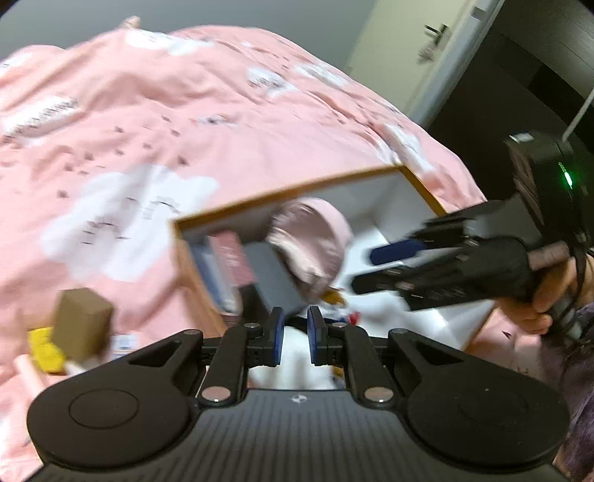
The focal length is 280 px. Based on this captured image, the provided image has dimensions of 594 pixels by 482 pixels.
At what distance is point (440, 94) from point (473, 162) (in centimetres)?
56.6

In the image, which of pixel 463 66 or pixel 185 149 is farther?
pixel 463 66

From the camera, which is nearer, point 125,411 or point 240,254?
point 125,411

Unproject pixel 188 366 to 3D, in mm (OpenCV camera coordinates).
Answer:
(-34, 37, 76)

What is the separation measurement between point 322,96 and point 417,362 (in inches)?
30.32

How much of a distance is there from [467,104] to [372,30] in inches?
42.61

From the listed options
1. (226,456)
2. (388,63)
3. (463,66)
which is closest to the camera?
(226,456)

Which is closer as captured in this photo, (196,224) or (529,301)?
(529,301)

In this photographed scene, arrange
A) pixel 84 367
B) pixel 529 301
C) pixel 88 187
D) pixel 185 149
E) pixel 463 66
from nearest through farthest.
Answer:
pixel 529 301 → pixel 84 367 → pixel 88 187 → pixel 185 149 → pixel 463 66

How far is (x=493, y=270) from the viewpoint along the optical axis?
134mm

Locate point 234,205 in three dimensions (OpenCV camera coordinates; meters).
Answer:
(-0.054, -0.036, 0.228)

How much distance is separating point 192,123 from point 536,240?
51.0cm

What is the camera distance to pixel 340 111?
664mm

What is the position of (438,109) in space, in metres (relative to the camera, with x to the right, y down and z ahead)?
(1.073, -1.063, 1.731)

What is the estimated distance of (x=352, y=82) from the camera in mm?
853

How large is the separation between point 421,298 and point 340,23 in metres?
2.512

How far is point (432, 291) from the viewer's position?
0.161 metres

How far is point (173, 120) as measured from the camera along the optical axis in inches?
17.76

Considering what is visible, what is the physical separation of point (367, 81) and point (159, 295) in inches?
98.89

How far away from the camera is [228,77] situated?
546 mm

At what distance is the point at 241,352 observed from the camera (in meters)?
0.084

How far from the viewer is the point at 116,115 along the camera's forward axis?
15.80 inches

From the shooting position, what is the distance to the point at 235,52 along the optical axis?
58.8cm
